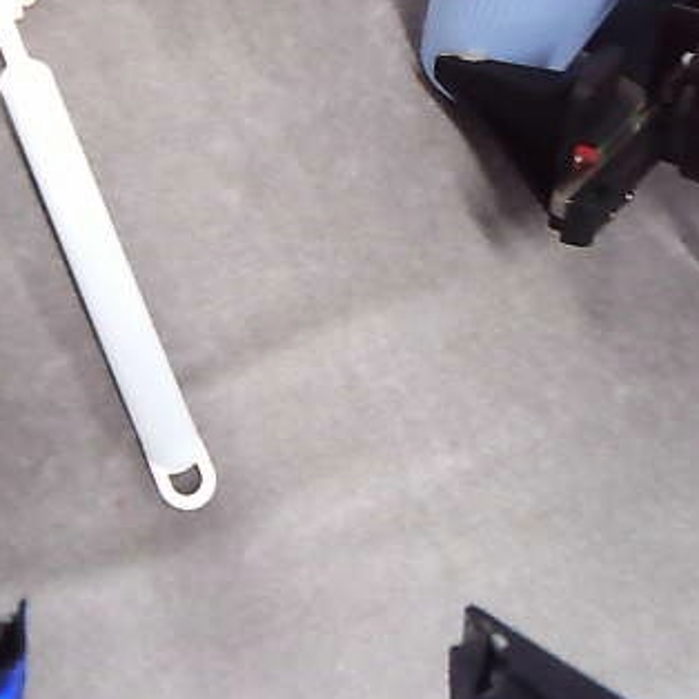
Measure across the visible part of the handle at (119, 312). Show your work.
Physical size: about 18.4 cm
Opposite edges: (11, 42), (198, 509)
Size in pixels = sqrt((198 - 11)^2 + (509 - 42)^2) = 503 px
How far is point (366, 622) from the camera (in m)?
0.334
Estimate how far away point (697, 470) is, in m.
0.382
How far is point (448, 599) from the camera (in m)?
0.343
